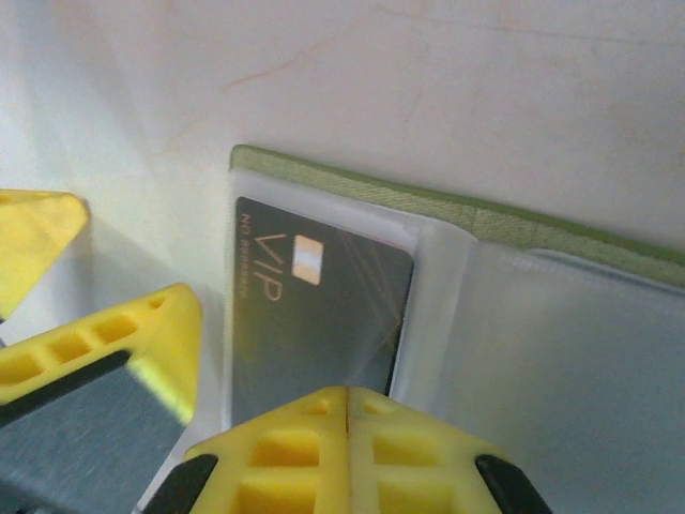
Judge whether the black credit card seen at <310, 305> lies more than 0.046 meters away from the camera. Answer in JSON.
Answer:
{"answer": true}
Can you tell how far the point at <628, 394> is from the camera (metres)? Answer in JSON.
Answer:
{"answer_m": 0.077}
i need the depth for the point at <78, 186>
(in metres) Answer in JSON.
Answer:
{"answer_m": 0.200}
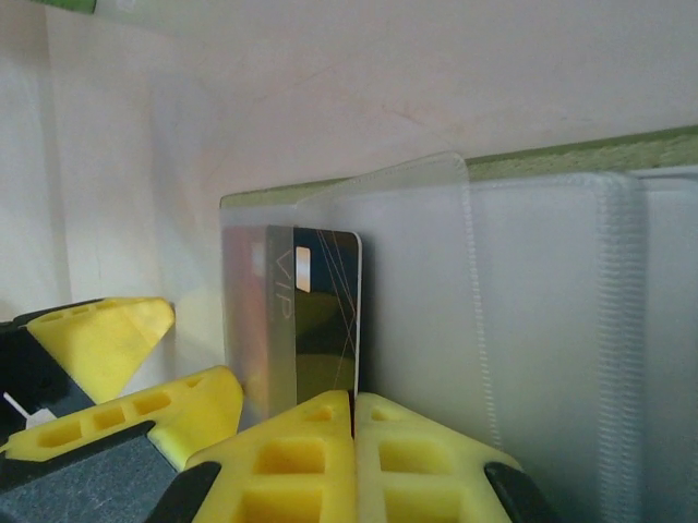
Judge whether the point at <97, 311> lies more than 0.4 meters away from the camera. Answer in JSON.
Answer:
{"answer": false}
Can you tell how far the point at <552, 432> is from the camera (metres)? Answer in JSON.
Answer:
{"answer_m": 0.072}
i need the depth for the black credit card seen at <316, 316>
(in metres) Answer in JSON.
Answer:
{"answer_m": 0.113}
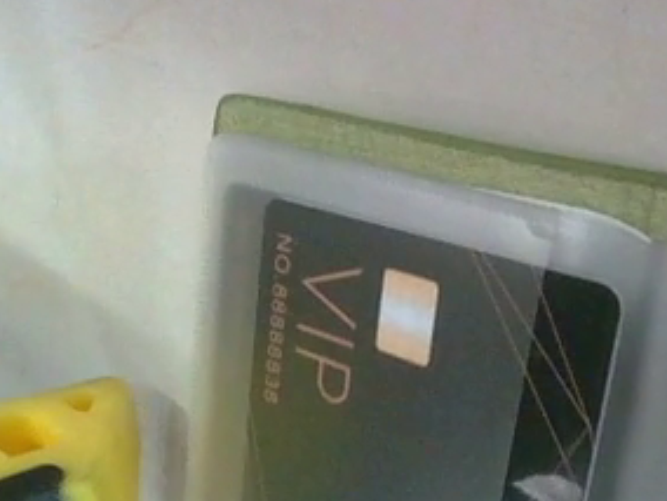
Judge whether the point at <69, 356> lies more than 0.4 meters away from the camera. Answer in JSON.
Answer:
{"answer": false}
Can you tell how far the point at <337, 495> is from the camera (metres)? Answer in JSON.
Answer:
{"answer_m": 0.139}
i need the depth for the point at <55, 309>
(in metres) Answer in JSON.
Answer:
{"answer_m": 0.190}
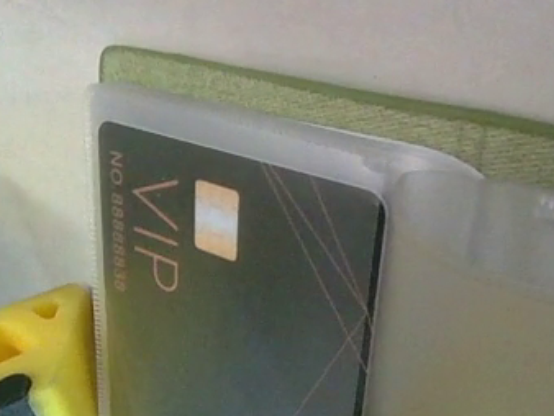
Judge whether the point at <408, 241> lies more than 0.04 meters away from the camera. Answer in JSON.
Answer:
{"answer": true}
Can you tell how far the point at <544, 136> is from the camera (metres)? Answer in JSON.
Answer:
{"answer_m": 0.072}
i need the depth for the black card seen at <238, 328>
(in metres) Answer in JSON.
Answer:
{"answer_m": 0.107}
